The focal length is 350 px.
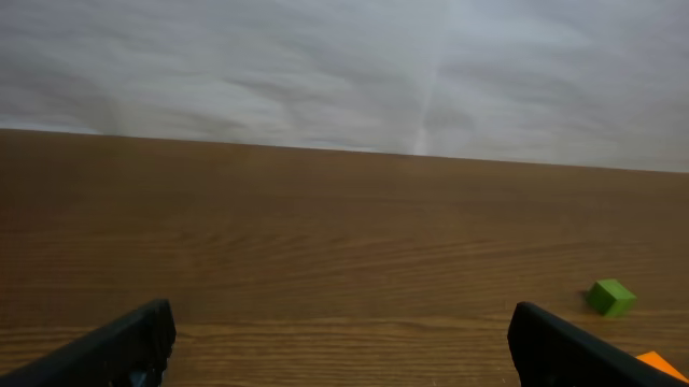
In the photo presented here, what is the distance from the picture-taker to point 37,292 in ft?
0.97

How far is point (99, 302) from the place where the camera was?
11.57 inches

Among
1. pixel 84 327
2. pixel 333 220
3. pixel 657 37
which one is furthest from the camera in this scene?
pixel 657 37

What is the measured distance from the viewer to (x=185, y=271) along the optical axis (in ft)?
1.10

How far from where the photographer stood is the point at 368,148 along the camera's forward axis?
657 mm

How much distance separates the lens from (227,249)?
1.217 ft

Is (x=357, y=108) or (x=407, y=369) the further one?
(x=357, y=108)

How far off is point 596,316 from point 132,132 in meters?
0.69

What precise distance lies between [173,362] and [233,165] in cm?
33.3

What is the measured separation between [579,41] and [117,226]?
0.76m

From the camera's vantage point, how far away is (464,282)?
0.37 metres

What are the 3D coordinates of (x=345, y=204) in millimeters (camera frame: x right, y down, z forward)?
(11, 14, 476)

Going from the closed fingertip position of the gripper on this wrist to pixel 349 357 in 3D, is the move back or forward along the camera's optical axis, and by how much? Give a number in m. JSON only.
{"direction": "forward", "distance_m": 0.182}

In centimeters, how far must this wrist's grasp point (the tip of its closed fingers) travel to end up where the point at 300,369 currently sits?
19.6

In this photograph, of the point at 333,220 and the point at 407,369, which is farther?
the point at 333,220

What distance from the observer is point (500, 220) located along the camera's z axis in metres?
0.49

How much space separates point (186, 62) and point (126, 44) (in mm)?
87

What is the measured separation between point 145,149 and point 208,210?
0.21 meters

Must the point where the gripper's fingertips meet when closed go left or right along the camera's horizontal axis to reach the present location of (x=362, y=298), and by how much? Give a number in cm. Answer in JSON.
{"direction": "right", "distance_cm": 2.4}

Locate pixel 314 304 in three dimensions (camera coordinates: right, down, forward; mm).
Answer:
(-20, 101, 320)

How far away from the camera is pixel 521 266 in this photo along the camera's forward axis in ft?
1.33

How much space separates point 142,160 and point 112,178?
6.1 cm

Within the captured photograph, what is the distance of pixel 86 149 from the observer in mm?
525

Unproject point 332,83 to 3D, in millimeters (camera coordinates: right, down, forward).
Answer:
(-8, -187, 587)

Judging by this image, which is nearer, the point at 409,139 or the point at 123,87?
the point at 123,87

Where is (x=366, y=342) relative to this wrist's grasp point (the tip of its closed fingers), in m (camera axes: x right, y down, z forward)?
(0.025, 0.089, 0.196)

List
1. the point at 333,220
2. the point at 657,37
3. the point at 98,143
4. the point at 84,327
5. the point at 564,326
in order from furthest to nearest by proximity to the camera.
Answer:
the point at 657,37
the point at 98,143
the point at 333,220
the point at 84,327
the point at 564,326
